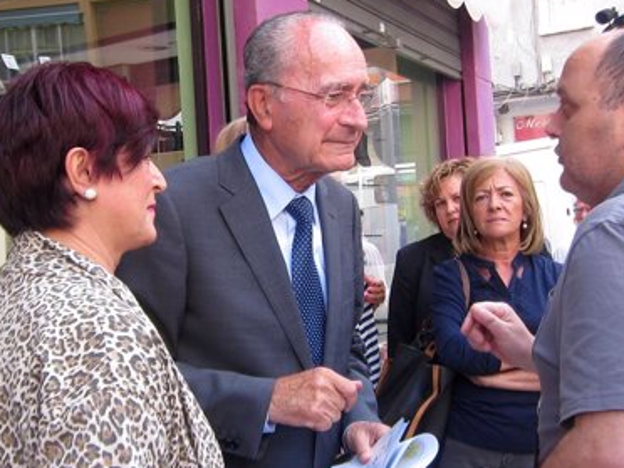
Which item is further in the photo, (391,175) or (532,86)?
(532,86)

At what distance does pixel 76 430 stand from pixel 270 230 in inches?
39.4

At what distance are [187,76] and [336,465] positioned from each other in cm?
271

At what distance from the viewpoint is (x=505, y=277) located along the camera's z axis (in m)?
3.57

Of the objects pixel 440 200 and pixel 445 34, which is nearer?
pixel 440 200

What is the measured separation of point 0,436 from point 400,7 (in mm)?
5887

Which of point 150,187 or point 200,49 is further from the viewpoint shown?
point 200,49

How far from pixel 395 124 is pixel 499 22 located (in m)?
1.15

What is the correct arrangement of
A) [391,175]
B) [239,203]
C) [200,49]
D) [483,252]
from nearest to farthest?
[239,203] < [483,252] < [200,49] < [391,175]

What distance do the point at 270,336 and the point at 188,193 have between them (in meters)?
0.39

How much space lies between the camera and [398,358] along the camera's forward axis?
337cm

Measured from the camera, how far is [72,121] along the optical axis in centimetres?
145

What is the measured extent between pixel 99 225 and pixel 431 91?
6921mm

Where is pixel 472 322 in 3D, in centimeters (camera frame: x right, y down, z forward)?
(39, 22, 226)

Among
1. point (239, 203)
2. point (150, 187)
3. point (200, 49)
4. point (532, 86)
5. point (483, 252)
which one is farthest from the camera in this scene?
point (532, 86)

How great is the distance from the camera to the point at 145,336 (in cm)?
135

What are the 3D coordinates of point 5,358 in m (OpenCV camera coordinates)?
(-0.44, 0.18, 1.31)

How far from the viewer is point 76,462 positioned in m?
1.23

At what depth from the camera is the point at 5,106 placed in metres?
1.48

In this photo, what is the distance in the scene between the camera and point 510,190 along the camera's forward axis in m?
3.57

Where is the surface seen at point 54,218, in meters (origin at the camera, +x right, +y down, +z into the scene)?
(-0.41, -0.02, 1.45)

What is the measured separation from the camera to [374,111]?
22.2 feet

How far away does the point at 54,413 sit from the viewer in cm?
124
